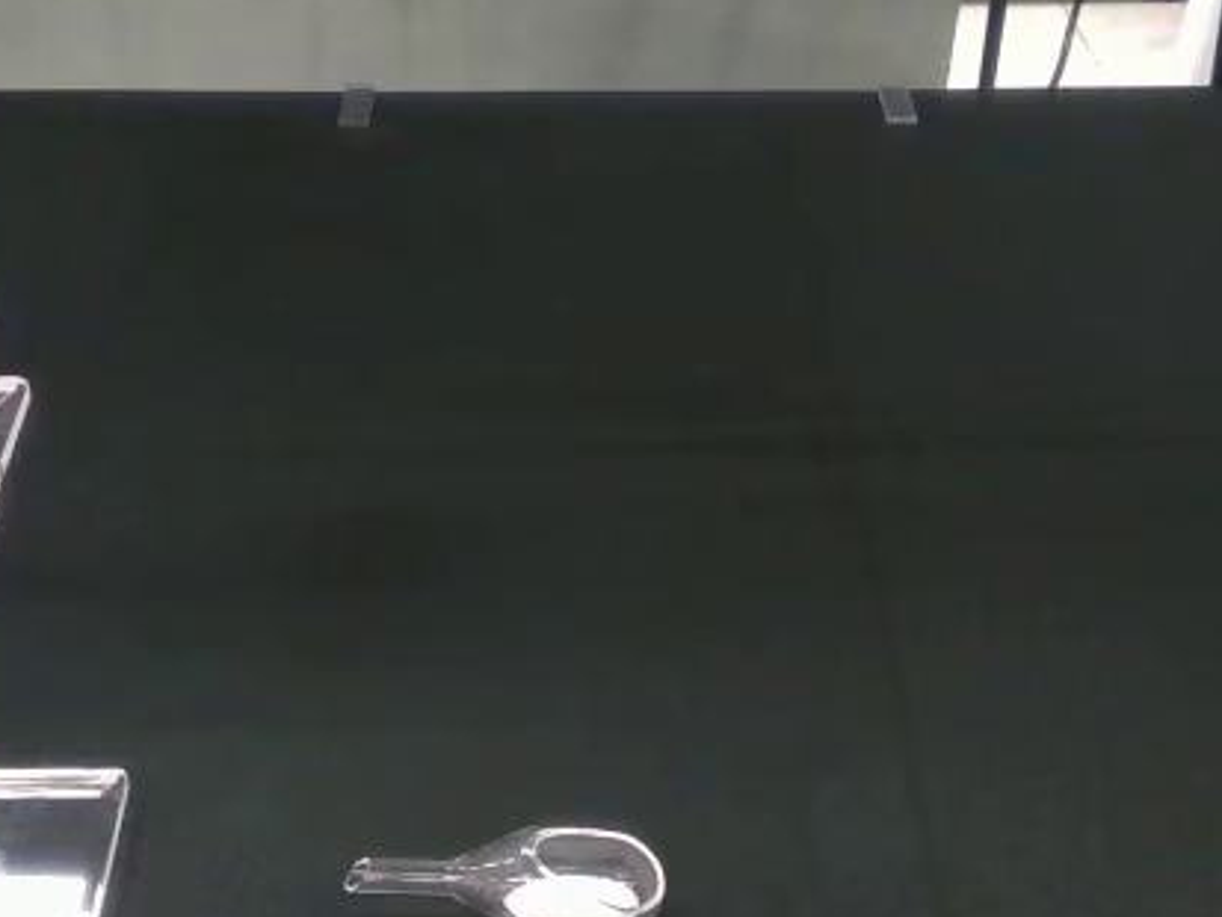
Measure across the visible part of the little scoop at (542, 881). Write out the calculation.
True size ≈ 10.7 cm
Opposite edges: (347, 881), (664, 881)
Apparent size = 664 − 347 = 317 px
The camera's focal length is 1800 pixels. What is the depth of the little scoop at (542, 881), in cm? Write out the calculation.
Distance from the camera = focal length × true size ÷ apparent size = 1800 × 10.7 ÷ 317 = 60.8 cm
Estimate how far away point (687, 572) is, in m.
0.74
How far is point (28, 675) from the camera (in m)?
0.69
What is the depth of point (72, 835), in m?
0.63
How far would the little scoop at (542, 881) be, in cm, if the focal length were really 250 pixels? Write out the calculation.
Distance from the camera = focal length × true size ÷ apparent size = 250 × 10.7 ÷ 317 = 8.4 cm
